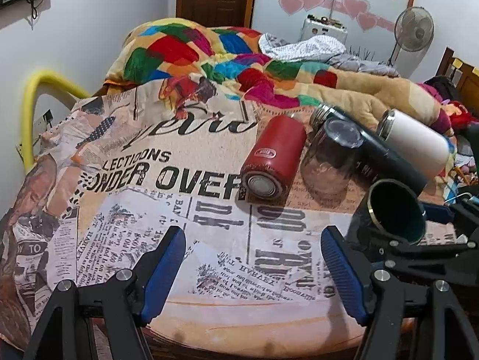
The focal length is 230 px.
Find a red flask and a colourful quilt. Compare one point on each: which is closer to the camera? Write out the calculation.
Red flask: pixel (268, 172), depth ≈ 23.9 cm
Colourful quilt: pixel (168, 47), depth ≈ 61.9 cm
Comparison: 23.9 < 61.9
Closer to the camera: red flask
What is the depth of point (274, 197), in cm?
26.2
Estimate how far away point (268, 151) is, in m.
0.252
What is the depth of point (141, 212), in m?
0.249
